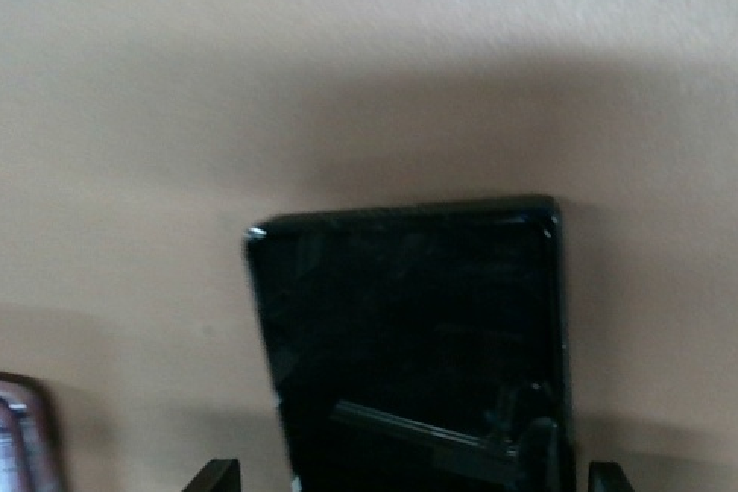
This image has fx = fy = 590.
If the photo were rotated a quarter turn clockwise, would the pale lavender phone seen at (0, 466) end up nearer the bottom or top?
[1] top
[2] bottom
1
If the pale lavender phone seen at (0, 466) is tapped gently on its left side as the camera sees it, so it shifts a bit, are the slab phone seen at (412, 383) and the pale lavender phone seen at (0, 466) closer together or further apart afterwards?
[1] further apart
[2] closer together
2
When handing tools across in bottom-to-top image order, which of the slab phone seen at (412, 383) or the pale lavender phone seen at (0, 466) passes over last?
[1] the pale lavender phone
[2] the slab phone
2
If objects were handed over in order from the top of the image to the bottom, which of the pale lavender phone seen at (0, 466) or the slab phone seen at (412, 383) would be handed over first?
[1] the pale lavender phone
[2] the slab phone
2
